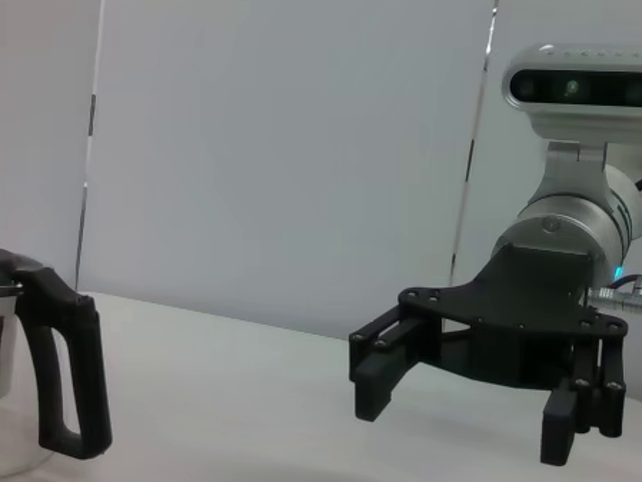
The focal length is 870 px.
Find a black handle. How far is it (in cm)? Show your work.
Location: (49, 306)
Endpoints: (49, 269), (83, 458)
Size in pixels = √((83 - 49)² + (458 - 269)²) = 192 px
Real size ≈ 10.8 cm
Distance = focal length · real size / size in pixels = 870 · 10.8 / 192 = 48.9 cm
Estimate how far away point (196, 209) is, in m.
0.892
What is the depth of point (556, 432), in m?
0.350
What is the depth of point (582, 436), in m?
0.692
